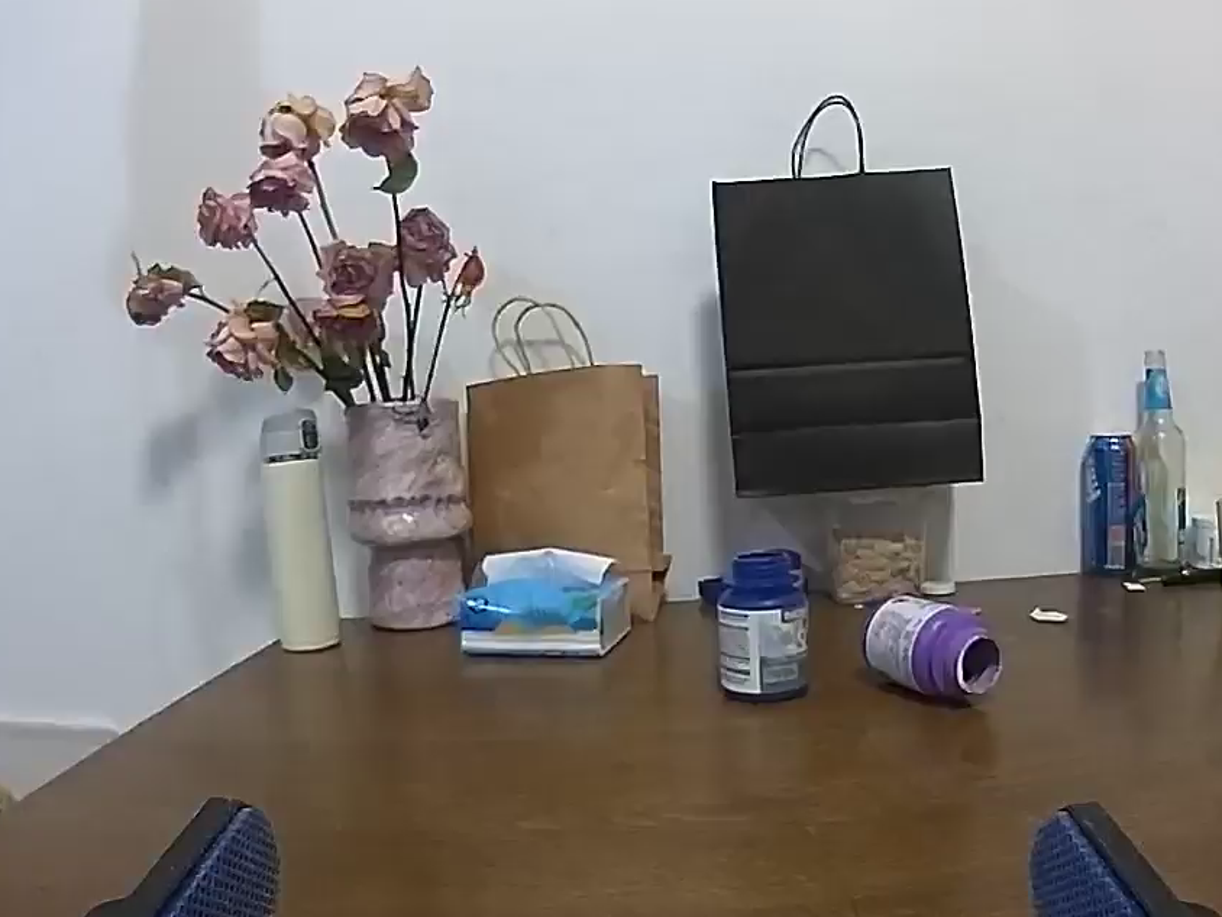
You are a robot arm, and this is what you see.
To get the purple cup out of the picture by the shortest sideways route, do I slide it left or right?
=> Right
If the purple cup were dragged vertically to the bottom of the photo, would the bottom-left quarter contain it?
=> No
